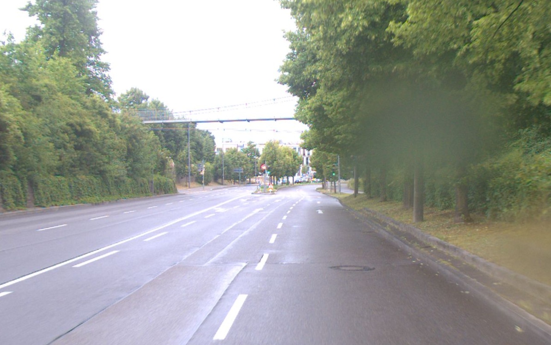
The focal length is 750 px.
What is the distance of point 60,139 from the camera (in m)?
39.0

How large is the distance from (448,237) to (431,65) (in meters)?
3.90

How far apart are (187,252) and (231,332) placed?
8.78 m

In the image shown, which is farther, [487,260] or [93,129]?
[93,129]

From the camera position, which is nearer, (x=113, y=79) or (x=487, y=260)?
(x=487, y=260)

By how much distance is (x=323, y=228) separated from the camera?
974 inches

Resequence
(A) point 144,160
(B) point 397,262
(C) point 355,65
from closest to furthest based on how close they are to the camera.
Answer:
(B) point 397,262 < (C) point 355,65 < (A) point 144,160

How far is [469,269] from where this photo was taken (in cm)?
1213

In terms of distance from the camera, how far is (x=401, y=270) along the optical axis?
13250 mm

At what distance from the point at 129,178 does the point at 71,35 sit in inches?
651

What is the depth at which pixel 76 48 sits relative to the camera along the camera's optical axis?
218ft

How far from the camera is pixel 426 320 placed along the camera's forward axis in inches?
331

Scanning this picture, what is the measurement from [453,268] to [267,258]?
435 centimetres

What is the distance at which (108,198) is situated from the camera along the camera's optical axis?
153 ft

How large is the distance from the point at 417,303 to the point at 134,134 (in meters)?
49.0

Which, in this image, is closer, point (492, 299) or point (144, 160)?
point (492, 299)

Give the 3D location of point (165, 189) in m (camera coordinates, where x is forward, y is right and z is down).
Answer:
(72.27, -10.42, 1.51)

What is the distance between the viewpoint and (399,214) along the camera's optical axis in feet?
89.0

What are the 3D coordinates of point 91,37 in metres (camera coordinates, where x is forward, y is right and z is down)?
(73.47, -17.48, -12.33)

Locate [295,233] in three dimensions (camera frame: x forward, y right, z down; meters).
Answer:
(22.46, 0.61, 1.75)

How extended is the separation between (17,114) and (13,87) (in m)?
4.13

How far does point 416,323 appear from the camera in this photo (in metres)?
8.18

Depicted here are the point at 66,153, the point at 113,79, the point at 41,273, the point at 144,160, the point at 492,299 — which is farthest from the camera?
the point at 113,79
